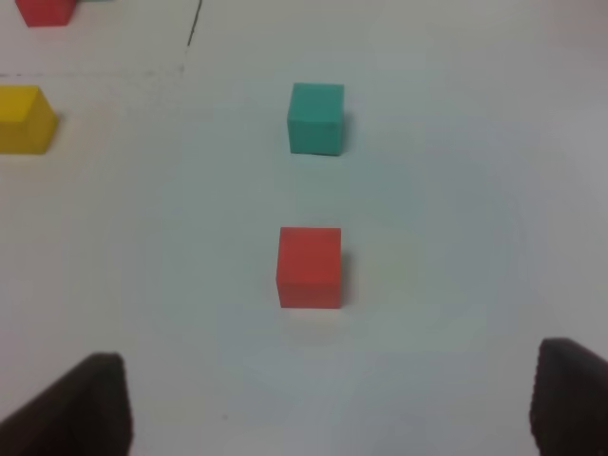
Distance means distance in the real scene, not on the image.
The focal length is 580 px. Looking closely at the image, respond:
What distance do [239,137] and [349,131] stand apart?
0.297 ft

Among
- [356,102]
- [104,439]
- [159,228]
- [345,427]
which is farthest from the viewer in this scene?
[356,102]

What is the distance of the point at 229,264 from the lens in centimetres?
40.8

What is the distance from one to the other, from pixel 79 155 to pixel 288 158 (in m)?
0.172

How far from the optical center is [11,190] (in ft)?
1.503

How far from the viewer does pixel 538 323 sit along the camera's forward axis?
0.370 m

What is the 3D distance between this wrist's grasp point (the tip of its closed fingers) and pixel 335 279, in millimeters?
236

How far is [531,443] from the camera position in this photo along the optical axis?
0.328 m

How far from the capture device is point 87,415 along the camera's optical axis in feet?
0.327

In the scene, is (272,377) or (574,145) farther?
(574,145)

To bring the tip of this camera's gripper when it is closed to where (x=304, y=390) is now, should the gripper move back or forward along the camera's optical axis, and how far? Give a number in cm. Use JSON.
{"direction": "forward", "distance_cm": 23.2}

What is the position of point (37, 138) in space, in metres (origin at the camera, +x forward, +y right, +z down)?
(0.472, -0.217, -0.073)

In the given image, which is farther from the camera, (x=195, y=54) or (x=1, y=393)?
(x=195, y=54)

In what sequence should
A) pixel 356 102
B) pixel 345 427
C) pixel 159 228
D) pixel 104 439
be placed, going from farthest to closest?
pixel 356 102, pixel 159 228, pixel 345 427, pixel 104 439

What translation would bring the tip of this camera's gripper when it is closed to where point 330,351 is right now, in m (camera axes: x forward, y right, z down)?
(0.245, 0.013, 0.048)

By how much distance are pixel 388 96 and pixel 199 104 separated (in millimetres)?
164

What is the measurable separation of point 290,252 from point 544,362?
25.6 centimetres

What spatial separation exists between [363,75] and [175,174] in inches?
7.47

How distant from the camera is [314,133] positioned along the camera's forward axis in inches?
17.54

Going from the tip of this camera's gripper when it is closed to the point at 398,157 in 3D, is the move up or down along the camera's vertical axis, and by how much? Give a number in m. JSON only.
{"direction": "up", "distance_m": 0.087}

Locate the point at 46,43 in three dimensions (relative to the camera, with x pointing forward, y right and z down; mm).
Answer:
(567, -252, -180)

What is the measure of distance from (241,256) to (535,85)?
29.4 cm

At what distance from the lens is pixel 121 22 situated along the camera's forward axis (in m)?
0.581

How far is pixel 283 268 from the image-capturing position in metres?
0.359

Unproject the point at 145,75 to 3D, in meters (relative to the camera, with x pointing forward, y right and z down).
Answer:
(0.531, -0.146, -0.140)

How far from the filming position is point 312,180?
1.474 ft

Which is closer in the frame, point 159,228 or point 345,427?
point 345,427
